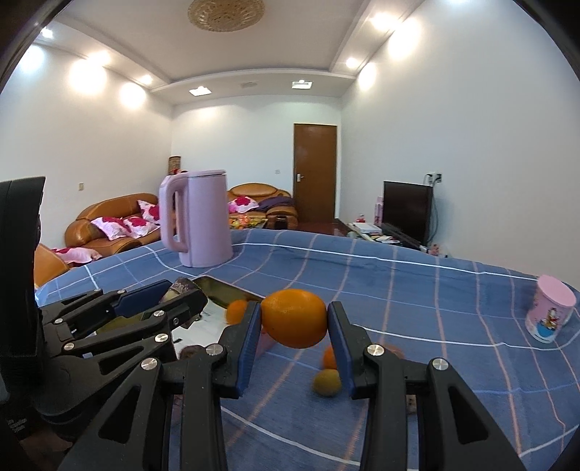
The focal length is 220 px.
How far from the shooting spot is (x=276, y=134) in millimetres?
3945

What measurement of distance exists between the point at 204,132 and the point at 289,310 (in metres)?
4.77

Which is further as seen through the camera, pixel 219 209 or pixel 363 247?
pixel 219 209

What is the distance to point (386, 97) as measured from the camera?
1953 mm

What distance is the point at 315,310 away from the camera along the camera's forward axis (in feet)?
0.37

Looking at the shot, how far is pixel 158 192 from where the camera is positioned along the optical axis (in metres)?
3.56

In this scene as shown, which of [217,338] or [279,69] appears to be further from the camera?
[279,69]

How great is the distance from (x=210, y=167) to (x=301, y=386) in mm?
4542

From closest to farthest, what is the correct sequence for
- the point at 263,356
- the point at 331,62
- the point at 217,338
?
the point at 263,356 → the point at 217,338 → the point at 331,62

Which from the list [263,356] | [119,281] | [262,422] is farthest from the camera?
[119,281]

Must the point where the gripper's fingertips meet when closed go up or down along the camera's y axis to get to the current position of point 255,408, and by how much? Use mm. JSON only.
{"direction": "down", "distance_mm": 107}

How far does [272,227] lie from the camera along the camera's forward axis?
3.25 m

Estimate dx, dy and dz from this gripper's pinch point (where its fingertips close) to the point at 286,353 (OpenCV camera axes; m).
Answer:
(-0.008, 0.083, 0.107)

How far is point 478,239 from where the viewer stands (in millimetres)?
994

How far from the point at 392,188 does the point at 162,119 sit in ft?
14.10

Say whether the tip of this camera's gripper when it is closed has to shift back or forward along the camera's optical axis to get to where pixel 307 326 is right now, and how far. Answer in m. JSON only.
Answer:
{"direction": "back", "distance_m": 0.021}

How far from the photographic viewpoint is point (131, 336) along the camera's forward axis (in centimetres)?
8.5

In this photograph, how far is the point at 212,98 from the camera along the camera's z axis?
361.1cm

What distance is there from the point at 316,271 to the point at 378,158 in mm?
2526

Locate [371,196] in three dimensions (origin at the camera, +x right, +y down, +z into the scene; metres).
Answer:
(1.042, -0.698, 2.783)

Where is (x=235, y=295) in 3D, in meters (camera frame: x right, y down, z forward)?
(-0.079, 0.065, 0.299)

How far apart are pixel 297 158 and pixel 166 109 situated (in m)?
2.99

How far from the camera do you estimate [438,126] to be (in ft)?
4.04

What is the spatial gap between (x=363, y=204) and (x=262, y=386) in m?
3.15

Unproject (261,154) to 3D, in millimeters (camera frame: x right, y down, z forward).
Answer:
(-605, -1846, 4036)

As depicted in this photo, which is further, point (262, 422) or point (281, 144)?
point (281, 144)

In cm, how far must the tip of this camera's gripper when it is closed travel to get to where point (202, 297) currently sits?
7.3
